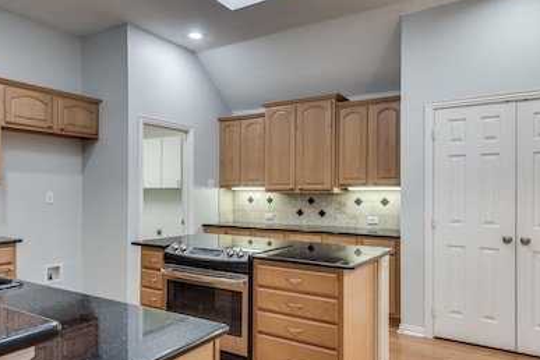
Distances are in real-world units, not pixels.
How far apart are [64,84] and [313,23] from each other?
8.90 ft

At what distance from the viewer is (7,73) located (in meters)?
3.84

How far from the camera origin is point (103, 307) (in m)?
1.32

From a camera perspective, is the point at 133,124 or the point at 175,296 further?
the point at 133,124

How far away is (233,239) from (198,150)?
213 cm

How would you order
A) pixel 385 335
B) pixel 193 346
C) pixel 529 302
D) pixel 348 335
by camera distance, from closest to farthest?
pixel 193 346 → pixel 348 335 → pixel 385 335 → pixel 529 302

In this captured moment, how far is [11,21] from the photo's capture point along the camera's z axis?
3.89m

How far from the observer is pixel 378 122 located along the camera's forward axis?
448 cm

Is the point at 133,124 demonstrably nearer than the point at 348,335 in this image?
No

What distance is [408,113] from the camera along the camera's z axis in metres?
3.85

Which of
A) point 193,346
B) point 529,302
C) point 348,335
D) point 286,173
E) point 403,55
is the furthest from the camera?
point 286,173

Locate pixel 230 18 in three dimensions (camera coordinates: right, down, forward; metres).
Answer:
(-0.40, -1.60, 4.09)

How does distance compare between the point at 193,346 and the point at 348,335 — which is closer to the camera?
the point at 193,346

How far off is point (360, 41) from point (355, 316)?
10.0ft

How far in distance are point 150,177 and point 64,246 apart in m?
1.55

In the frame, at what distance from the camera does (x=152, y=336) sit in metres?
1.08

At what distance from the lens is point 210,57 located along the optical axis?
5104mm

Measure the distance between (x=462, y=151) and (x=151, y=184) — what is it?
3746mm

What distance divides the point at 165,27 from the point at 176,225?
239cm

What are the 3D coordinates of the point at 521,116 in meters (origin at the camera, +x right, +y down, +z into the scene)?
(2.03, -0.51, 3.39)

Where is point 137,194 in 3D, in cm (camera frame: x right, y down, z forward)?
(-136, 15, 409)

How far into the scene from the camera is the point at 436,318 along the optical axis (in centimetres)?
362

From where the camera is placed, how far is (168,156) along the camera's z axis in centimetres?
538
